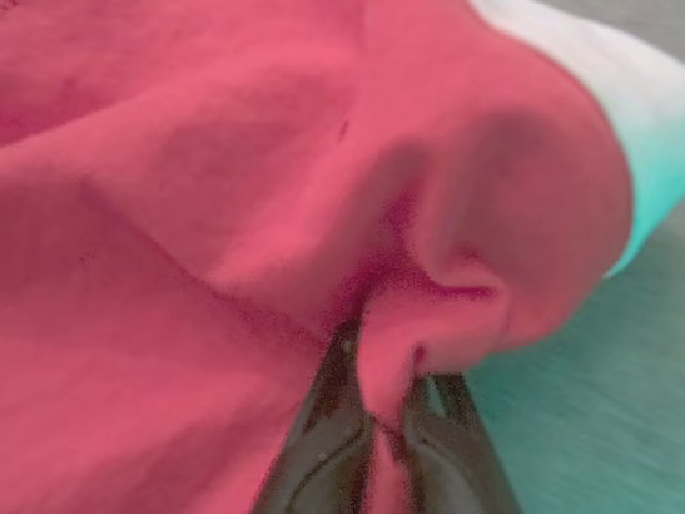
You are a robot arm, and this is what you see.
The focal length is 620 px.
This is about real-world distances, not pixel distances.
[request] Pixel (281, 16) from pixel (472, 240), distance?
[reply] 5.5 centimeters or so.
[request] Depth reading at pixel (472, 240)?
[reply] Its depth is about 8.6 centimeters.
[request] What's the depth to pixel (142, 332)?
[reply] Estimated at 10.8 centimeters.
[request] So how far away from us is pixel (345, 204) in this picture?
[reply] 8.7 centimeters, roughly.
